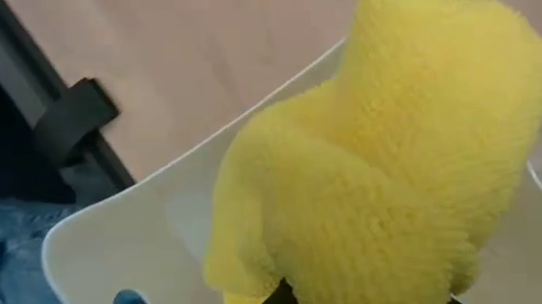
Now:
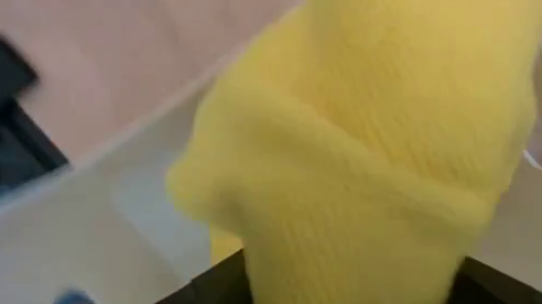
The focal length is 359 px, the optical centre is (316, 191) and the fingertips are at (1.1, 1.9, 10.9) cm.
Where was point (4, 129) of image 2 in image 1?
[89, 154]
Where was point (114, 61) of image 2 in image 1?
[179, 98]
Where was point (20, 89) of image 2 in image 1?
[104, 122]
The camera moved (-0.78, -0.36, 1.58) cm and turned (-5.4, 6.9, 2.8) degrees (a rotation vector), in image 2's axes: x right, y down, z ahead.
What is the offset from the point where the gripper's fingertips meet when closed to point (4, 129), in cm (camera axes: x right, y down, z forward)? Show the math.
Match in image 1: (89, 154)
Lens distortion: small, but the point shifts too little to triangulate reliably
Estimated depth ~ 16.4 cm
Right of the camera ~ -14.4 cm
Down from the camera ~ -2.9 cm
From the fingertips = (right, down, depth) - fingertips = (-14.4, -2.9, 16.4) - (1.1, 1.9, 10.9) = (-15.5, -4.8, 5.5) cm
Between the fingers? no
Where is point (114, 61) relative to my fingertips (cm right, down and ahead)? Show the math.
Match in image 1: (179, 98)
Lens distortion: small
Without the rotation = (179, 98) rotated by (5.4, -6.9, -2.8) degrees = (116, 63)
Parallax in x = 116 - 114 = 2 px, too small to triangulate
Estimated depth ~ 15.8 cm
Right of the camera = (x - centre x) * depth / focal length = (114 - 316) * 15.8 / 359 = -8.9 cm
Down from the camera = (y - centre y) * depth / focal length = (61 - 191) * 15.8 / 359 = -5.7 cm
From the fingertips = (right, down, depth) - fingertips = (-8.9, -5.7, 15.8) - (1.1, 1.9, 10.9) = (-10.0, -7.6, 4.9) cm
Between the fingers? no
